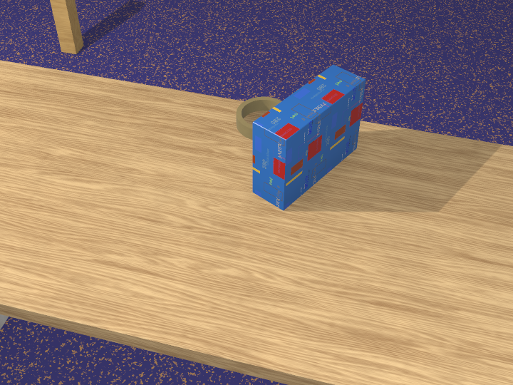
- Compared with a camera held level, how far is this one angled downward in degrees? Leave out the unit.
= 44
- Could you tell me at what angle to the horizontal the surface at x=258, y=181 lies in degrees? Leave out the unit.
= 90
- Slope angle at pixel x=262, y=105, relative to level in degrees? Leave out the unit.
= 90
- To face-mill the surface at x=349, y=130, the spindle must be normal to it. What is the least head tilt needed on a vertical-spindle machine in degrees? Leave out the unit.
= 90
